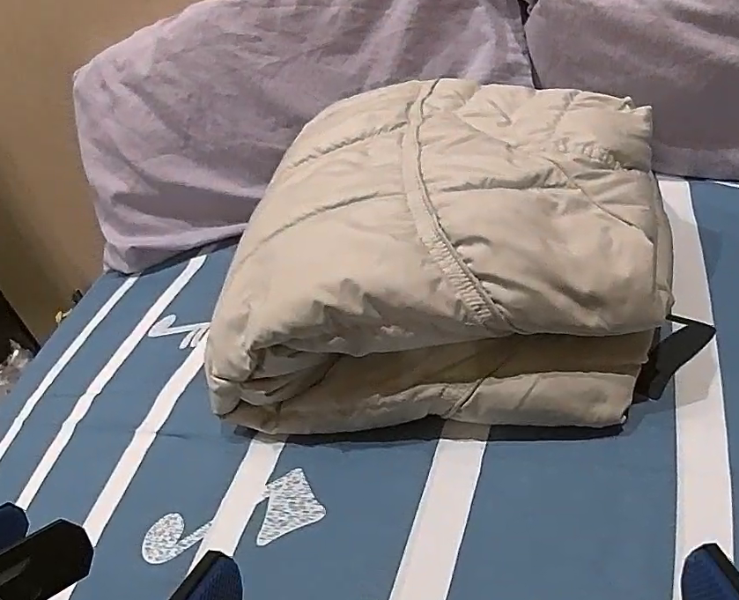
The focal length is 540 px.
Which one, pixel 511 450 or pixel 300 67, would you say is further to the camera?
pixel 300 67

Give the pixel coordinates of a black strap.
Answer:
(684,344)

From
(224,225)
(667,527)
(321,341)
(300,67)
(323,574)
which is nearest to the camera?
(667,527)

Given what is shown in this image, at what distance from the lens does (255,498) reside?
0.972ft

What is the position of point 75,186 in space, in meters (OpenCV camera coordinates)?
(-0.589, -0.249, 0.945)

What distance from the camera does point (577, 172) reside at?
0.264 m

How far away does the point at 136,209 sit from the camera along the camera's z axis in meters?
0.666

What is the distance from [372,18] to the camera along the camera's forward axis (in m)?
0.492

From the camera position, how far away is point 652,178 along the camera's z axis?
0.946 ft

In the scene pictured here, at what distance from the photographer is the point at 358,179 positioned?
0.320 meters

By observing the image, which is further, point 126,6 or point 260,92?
point 126,6

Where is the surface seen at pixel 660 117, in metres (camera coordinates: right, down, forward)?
(0.242, -0.172, 0.402)

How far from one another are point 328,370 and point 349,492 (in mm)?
70

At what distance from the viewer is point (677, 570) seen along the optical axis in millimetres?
171

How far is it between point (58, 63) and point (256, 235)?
0.751 m

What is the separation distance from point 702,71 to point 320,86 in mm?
359

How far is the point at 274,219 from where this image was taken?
0.347 metres

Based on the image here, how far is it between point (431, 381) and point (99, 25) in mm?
822
